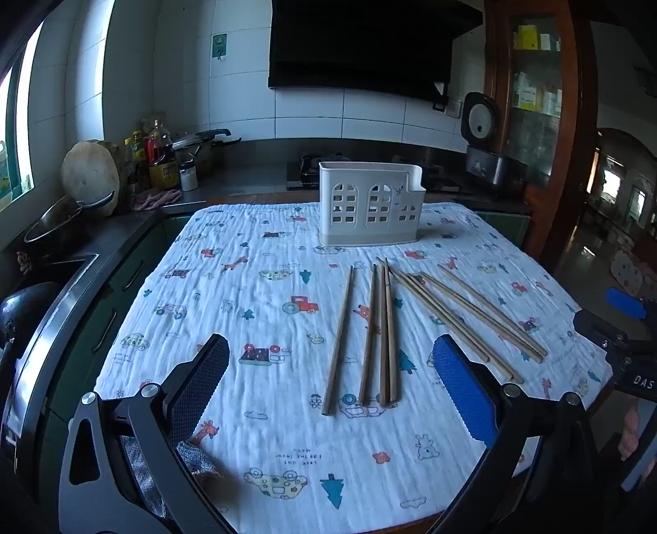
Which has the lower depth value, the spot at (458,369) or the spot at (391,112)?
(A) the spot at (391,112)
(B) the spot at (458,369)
(B) the spot at (458,369)

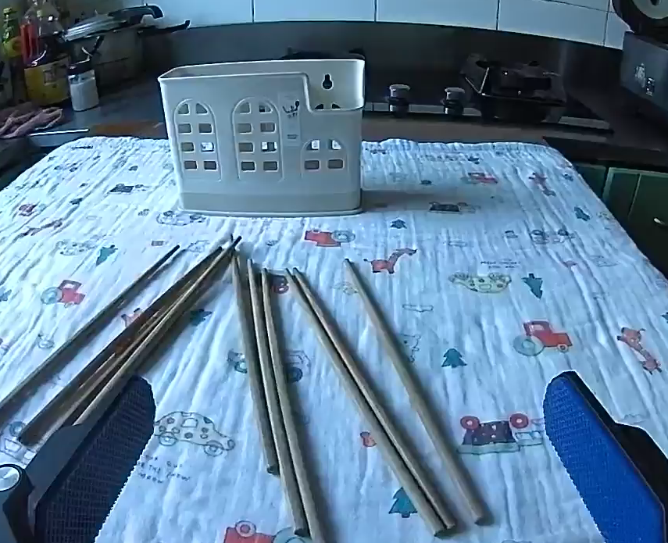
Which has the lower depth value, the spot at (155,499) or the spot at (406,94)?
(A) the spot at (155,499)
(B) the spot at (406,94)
(A) the spot at (155,499)

